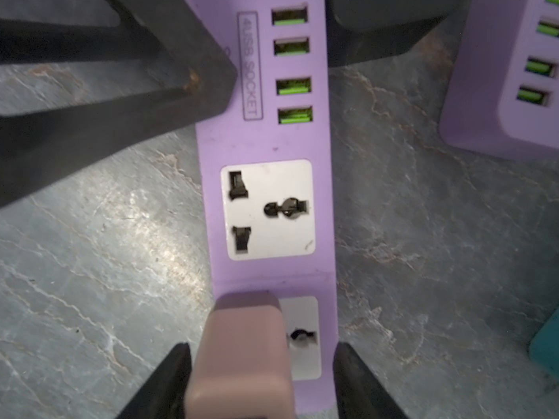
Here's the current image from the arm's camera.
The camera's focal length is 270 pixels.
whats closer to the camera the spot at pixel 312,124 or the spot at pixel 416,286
Looking at the spot at pixel 312,124 and the spot at pixel 416,286, the camera sits closer to the spot at pixel 312,124.
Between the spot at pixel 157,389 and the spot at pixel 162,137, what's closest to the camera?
For the spot at pixel 157,389 versus the spot at pixel 162,137, closer to the camera is the spot at pixel 157,389.
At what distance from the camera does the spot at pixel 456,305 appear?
The estimated depth of the spot at pixel 456,305 from the camera is 5.8 inches.
